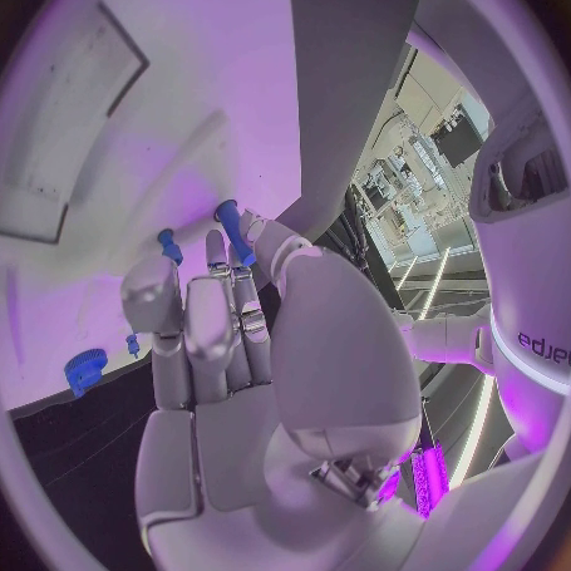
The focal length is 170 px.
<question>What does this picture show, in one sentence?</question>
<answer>It shows a wide-angle view of a robotic hand near several blue objects on a pale surface, with a robot arm and a room in the background.</answer>
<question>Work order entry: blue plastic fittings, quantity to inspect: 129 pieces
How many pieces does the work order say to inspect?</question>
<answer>129 pieces</answer>
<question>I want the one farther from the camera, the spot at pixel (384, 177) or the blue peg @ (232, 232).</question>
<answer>the spot at pixel (384, 177)</answer>
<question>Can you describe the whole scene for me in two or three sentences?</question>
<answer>A pale robotic hand with jointed fingers reaches towards some small blue pieces on a light surface tinted purple. On the right there is part of a white robot arm with dark lettering, and behind it a cluttered room with bright strip lights. The view is round and distorted, as if through a fisheye lens.</answer>
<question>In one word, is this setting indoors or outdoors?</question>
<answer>Indoors</answer>
